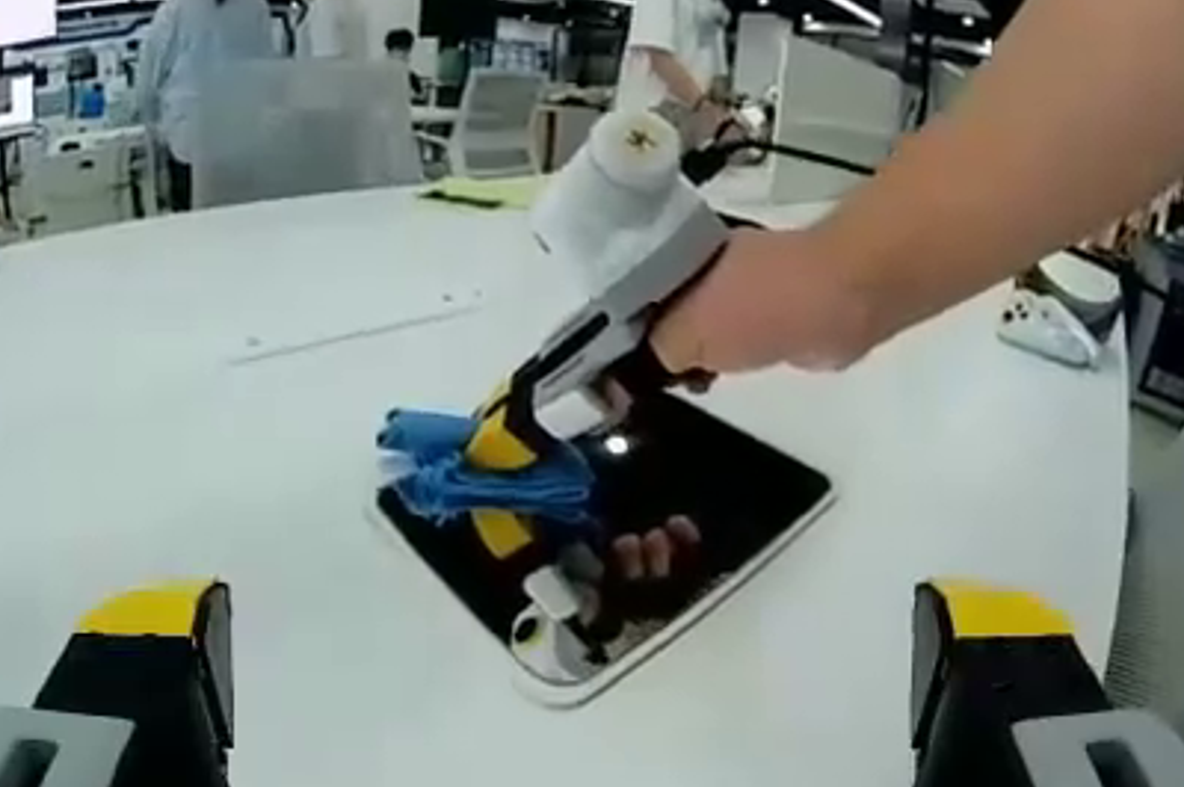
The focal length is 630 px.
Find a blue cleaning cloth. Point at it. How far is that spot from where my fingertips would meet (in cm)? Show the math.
Where the fingertips would meet: at (545, 556), depth ≈ 12.4 cm
Blue cleaning cloth: at (442, 486), depth ≈ 32.1 cm
Forward = object depth - fingertip depth = 32.1 - 12.4 = 19.7 cm
Right of the fingertips ≈ -5.9 cm
Down from the fingertips ≈ 4.1 cm
Distance = sqrt(forward^2 + right^2 + down^2) = sqrt(19.7^2 + (-5.9)^2 + 4.1^2) = 21.0 cm
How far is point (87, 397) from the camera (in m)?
0.379
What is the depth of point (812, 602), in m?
0.269
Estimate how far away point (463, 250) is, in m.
0.786
